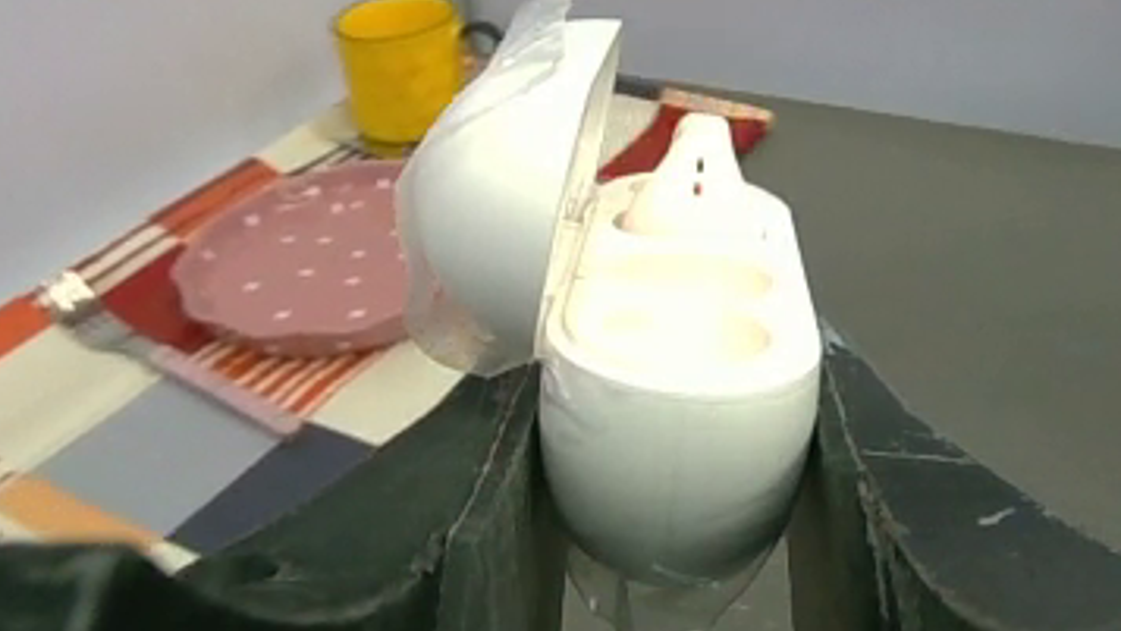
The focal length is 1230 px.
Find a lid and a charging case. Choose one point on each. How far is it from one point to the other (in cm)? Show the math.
Lid: at (497, 193), depth ≈ 11.0 cm
Charging case: at (657, 296), depth ≈ 11.1 cm
Gap in the image plane ≈ 1.7 cm
Depth gap = 11.1 − 11.0 = 0.1 cm
Straight-line distance = √(gap in the image plane² + depth gap²) = √(1.7² + 0.1²) = 1.7 cm
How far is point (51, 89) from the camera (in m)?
0.769
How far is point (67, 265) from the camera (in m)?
0.782
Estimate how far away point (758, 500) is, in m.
0.101
